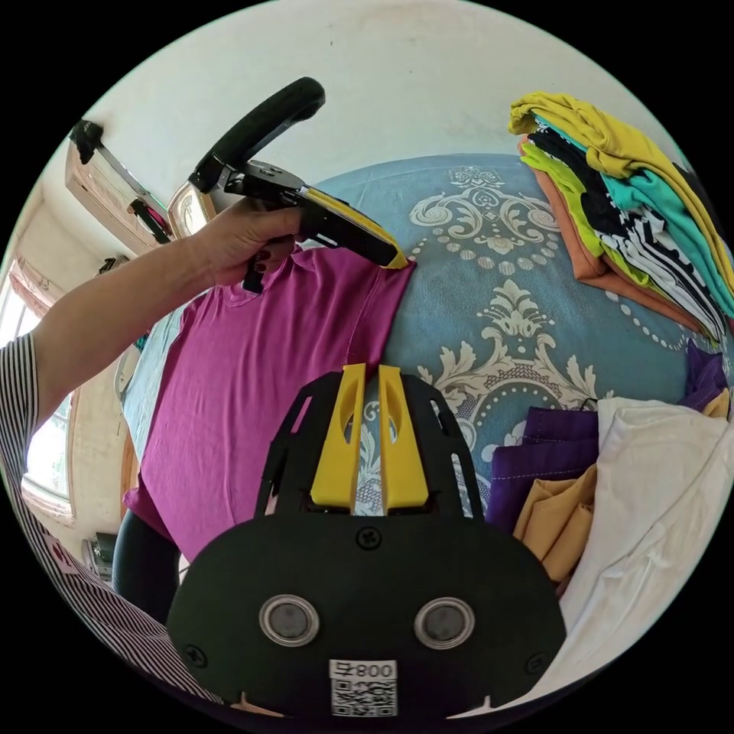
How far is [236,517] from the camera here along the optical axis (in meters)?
0.242

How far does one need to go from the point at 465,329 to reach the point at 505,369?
0.064 m

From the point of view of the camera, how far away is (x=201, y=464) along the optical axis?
0.309 m

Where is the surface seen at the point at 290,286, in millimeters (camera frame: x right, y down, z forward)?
(-149, -172, 389)

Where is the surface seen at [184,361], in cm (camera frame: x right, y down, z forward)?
(-53.0, -3.7, 49.3)

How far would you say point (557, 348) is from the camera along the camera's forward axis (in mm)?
178

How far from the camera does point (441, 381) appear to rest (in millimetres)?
215

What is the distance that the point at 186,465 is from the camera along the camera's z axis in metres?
0.329

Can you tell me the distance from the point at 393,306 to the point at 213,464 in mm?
386

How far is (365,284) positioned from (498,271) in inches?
7.59

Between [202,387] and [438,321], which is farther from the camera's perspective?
[202,387]

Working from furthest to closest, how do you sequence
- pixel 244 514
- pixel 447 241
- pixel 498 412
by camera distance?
pixel 447 241 → pixel 244 514 → pixel 498 412

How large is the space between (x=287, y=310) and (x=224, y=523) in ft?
1.240

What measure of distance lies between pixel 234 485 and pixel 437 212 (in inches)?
22.88

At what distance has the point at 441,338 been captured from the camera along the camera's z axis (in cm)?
23.3

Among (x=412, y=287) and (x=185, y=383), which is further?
(x=185, y=383)

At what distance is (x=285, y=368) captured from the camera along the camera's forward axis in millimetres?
309

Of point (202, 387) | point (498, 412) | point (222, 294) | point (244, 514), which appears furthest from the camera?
point (222, 294)

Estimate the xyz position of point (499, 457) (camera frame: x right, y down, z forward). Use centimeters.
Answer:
(10.8, 6.8, 14.8)

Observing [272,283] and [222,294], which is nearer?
[272,283]

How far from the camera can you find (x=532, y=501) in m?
0.119

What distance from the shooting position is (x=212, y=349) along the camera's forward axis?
1.427ft

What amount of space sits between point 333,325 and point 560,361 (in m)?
0.286
